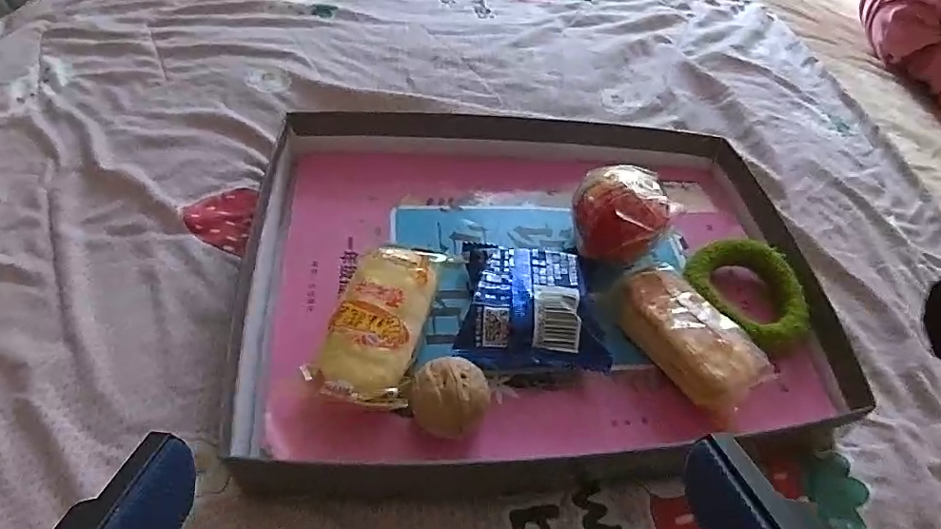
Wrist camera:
Which side of the blue packet seen at (531, 311), right or left from the camera's view, is farther from the yellow snack pack for a hand to reach in?
=> right
Which is horizontally closer to the right edge of the image, the blue packet seen at (531, 311) or the yellow snack pack?
=> the blue packet
